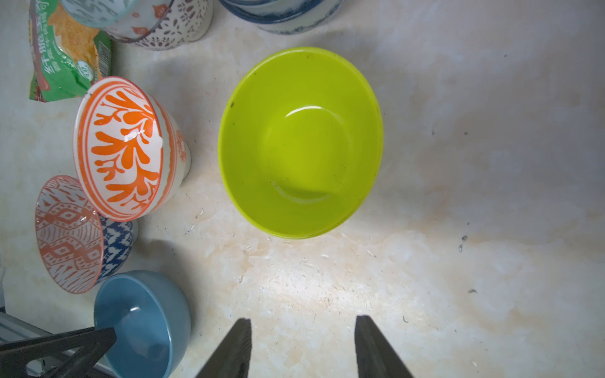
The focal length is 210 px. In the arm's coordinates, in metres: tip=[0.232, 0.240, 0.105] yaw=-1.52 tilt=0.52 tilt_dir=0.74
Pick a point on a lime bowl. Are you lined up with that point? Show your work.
Lime bowl: pixel (301, 141)
Going straight down, the gripper lands at: (337, 251)
Error right in the picture ≈ -0.029 m
Error up in the picture ≈ 0.086 m
Picture right, in the arm's axes = (cos(yaw), sin(yaw)) = (cos(-1.52), sin(-1.52)) = (0.051, -0.999)
Picture up, in the arm's axes = (-sin(yaw), cos(yaw)) = (0.999, 0.051)
Move = error right · picture right + error up · picture up = -0.029 · (0.051, -0.999) + 0.086 · (0.999, 0.051) = (0.084, 0.033) m
Goal = tip + move = (0.232, 0.240) + (0.084, 0.033) = (0.316, 0.273) m
Distance to move = √(0.084² + 0.033²) = 0.090 m
Lined up (within 0.02 m)? 0.090 ≥ 0.02, so no
